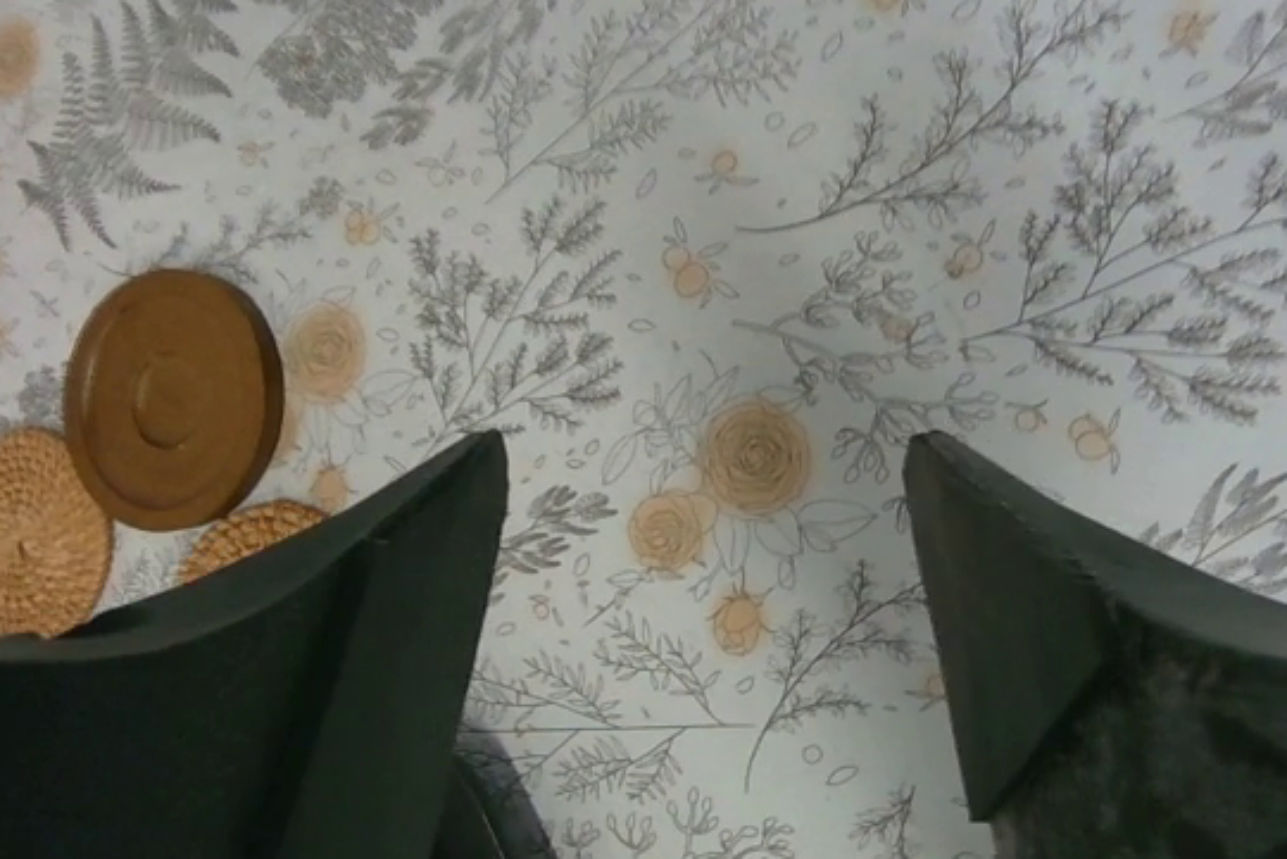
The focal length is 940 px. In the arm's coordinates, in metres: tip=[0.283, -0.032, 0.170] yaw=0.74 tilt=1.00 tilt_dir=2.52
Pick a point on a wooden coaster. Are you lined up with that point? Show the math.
Wooden coaster: at (174, 377)
Where the gripper would land if lowered vertically: (868, 438)
Gap right in the picture: about -0.286 m
Gap up in the picture: about 0.025 m
Picture right, in the arm's axes = (cos(yaw), sin(yaw)) = (cos(0.74), sin(0.74)) = (0.738, 0.674)
Picture up, in the arm's axes = (-sin(yaw), cos(yaw)) = (-0.674, 0.738)
Move = gap right * picture right + gap up * picture up = -0.286 * (0.738, 0.674) + 0.025 * (-0.674, 0.738) = (-0.228, -0.174) m
Target = tip + move = (0.283, -0.032) + (-0.228, -0.174) = (0.055, -0.206) m
Length of the move = sqrt((-0.228)^2 + (-0.174)^2) = 0.287 m
Lined up (within 0.02 m)? 0.287 >= 0.02, so no
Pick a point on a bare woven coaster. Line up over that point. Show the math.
Bare woven coaster: at (27, 543)
Where the gripper would land if lowered vertically: (868, 438)
Gap right in the picture: about -0.369 m
Gap up in the picture: about -0.047 m
Picture right, in the arm's axes = (cos(yaw), sin(yaw)) = (cos(0.74), sin(0.74)) = (0.738, 0.674)
Picture up, in the arm's axes = (-sin(yaw), cos(yaw)) = (-0.674, 0.738)
Move = gap right * picture right + gap up * picture up = -0.369 * (0.738, 0.674) + (-0.047) * (-0.674, 0.738) = (-0.241, -0.283) m
Target = tip + move = (0.283, -0.032) + (-0.241, -0.283) = (0.042, -0.315) m
Length of the move = sqrt((-0.241)^2 + (-0.283)^2) = 0.372 m
Lined up already (within 0.02 m)? 0.372 >= 0.02, so no
